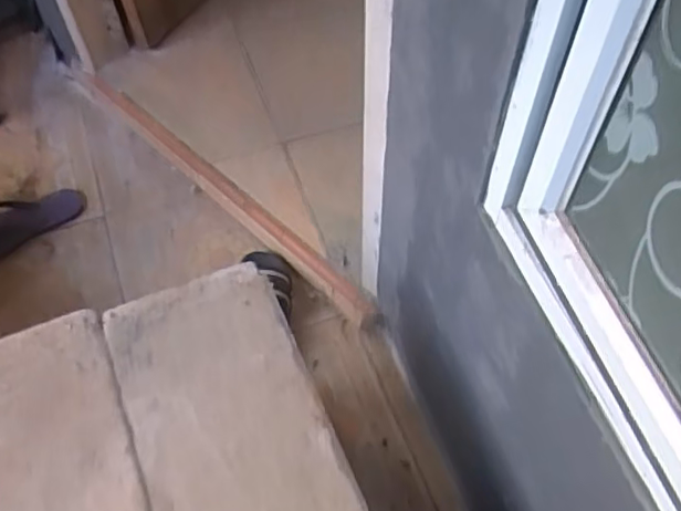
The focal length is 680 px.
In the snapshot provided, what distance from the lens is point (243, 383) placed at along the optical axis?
77.4cm

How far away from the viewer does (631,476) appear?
1.719 ft

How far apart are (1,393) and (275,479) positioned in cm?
32.9

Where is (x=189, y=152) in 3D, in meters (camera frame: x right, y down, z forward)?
(-0.327, -0.224, 1.461)

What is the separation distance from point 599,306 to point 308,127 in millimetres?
1003

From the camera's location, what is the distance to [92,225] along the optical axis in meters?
1.385

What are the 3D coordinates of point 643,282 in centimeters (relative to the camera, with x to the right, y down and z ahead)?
(21.6, 1.9, 48.2)

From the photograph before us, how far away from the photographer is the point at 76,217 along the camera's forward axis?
1412mm

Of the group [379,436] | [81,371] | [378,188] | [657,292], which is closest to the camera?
[657,292]

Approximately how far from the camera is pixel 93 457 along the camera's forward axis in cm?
72.0

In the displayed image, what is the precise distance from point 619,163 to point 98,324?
621 mm

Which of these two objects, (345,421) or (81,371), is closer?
(81,371)

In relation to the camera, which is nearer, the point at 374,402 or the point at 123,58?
the point at 374,402

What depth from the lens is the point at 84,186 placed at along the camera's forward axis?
4.947 feet

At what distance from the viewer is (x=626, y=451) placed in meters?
0.526

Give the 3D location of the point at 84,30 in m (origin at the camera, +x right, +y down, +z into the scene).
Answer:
(-0.565, -0.497, 1.484)

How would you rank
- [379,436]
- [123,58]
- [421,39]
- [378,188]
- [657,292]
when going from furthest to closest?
[123,58] > [379,436] > [378,188] > [421,39] > [657,292]

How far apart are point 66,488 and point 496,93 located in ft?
1.898

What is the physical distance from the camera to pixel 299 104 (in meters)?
1.483

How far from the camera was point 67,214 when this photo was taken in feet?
4.724

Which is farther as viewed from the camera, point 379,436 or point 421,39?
point 379,436

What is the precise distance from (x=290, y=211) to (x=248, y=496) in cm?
80.9

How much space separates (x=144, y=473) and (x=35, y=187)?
3.123 feet
